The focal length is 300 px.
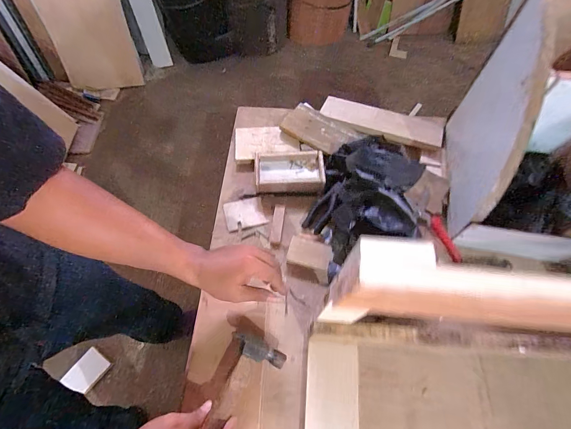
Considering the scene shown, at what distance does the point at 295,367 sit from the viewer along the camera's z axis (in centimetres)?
50.0

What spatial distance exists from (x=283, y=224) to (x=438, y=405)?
0.40 metres

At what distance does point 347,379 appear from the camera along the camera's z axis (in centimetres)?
48.1

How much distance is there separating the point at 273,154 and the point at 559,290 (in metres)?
0.54

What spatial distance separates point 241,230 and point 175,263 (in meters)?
0.19

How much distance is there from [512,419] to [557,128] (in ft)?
1.49

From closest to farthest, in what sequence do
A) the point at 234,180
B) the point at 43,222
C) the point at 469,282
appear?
the point at 469,282 → the point at 43,222 → the point at 234,180

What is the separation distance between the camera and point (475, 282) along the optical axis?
0.632 feet

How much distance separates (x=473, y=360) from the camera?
0.48 m

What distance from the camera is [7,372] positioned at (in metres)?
0.42

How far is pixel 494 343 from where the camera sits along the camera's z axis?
42.2 cm

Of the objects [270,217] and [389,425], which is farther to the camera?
[270,217]

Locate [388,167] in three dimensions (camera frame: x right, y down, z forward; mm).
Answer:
(177, -81, 515)

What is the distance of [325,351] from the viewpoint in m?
0.50

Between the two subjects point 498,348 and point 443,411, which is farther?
point 443,411

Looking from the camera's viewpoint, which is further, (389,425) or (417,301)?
(389,425)

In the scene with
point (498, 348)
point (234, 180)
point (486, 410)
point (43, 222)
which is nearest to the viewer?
point (43, 222)

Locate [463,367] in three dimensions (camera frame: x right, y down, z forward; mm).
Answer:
(288, 248, 485)

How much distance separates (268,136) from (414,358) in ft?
1.70

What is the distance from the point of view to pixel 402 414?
46.6 cm

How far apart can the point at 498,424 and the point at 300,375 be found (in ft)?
1.01

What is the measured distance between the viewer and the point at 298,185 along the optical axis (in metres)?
0.62

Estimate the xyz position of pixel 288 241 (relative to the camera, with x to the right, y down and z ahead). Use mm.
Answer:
(6, 54, 587)
